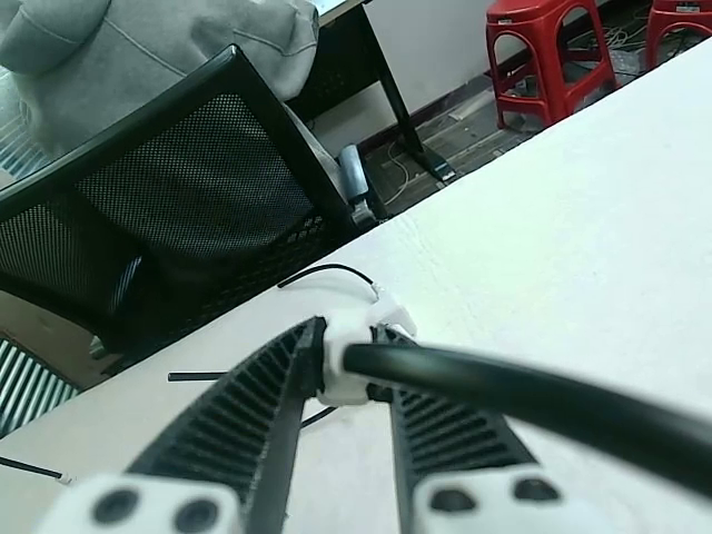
the point at [525, 92] distance from viewpoint: 208.4 cm.
3D dist the point at [644, 261] to the point at [375, 513]: 24.0 cm.
depth of the point at [644, 261]: 34.2 cm.
the point at [429, 99] depth value: 232.9 cm.
the point at [375, 513] range from camera: 28.8 cm.
depth to the point at [200, 450]: 8.9 cm.
